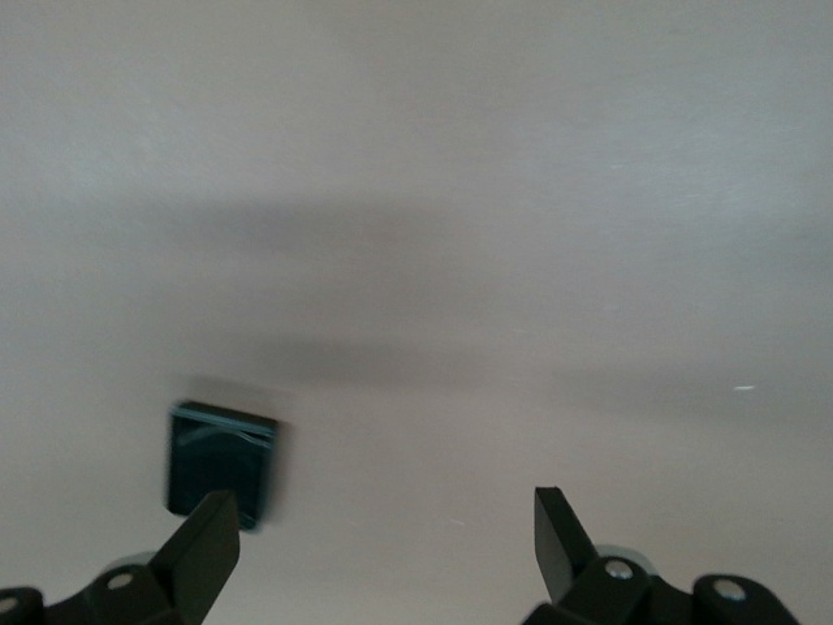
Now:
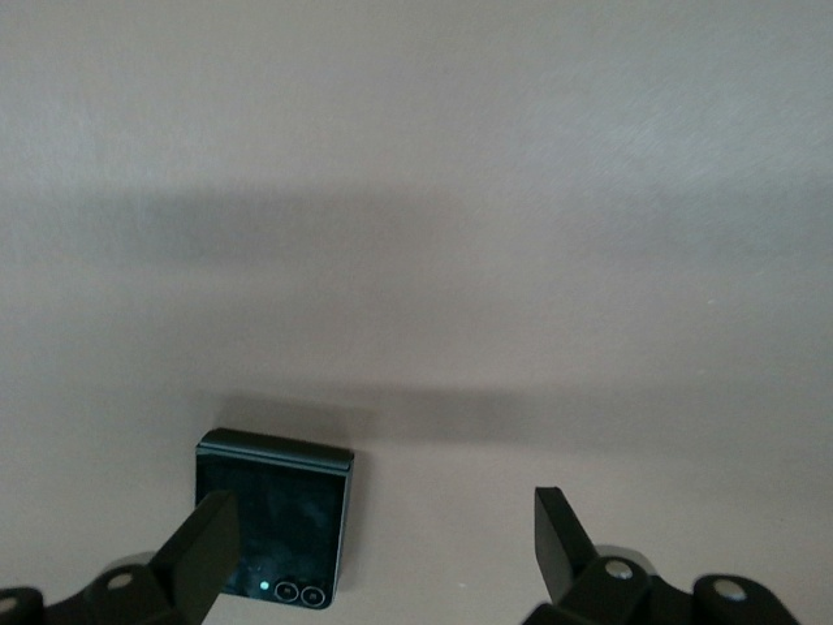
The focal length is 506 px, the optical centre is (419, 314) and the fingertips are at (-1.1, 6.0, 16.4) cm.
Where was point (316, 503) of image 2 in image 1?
[250, 455]
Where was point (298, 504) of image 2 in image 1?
[238, 454]
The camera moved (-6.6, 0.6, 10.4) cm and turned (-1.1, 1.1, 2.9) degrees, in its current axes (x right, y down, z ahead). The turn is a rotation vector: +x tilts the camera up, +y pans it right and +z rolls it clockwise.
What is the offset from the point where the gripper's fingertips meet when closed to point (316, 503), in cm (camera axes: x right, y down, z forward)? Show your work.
In image 1: (250, 455)
Lens distortion: small
With the camera's turn undone = (250, 455) rotated by (1.1, -1.1, -2.9) degrees = (247, 454)
Shift in x = 247 − 316 = -69 px
Pixels from centre = 247 − 419 = -172 px
Depth = (focal length × move right − pixels from centre × move ahead) / shift = (506 × (-6.6) − (-172) × 10.4) / (-69) = (-3339.6 − (-1788.8)) / (-69) = -1550.8 / (-69) = 22.5 cm
Right of the camera = (x − centre x) × depth / focal length = (316 − 419) × 22.5 / 506 = -4.6 cm
Down from the camera = (y − centre y) × depth / focal length = (503 − 314) × 22.5 / 506 = 8.4 cm
From the fingertips = (right, down, depth) − fingertips = (-4.6, 8.4, 22.5) − (-1.1, 6.0, 16.4) = (-3.5, 2.4, 6.1) cm
Would closing now pinch that exact spot? no
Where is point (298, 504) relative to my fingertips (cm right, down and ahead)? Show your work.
In image 1: (238, 454)
Lens distortion: small
With the camera's turn undone = (238, 454) rotated by (1.1, -1.1, -2.9) degrees = (235, 454)
Shift in x = 235 − 298 = -63 px
Pixels from centre = 235 − 419 = -184 px
Depth = (focal length × move right − pixels from centre × move ahead) / shift = (506 × (-6.6) − (-184) × 10.4) / (-63) = (-3339.6 − (-1913.6)) / (-63) = -1426 / (-63) = 22.6 cm
Right of the camera = (x − centre x) × depth / focal length = (298 − 419) × 22.6 / 506 = -5.4 cm
Down from the camera = (y − centre y) × depth / focal length = (504 − 314) × 22.6 / 506 = 8.5 cm
From the fingertips = (right, down, depth) − fingertips = (-5.4, 8.5, 22.6) − (-1.1, 6.0, 16.4) = (-4.3, 2.5, 6.2) cm
Would closing now pinch that exact spot? no
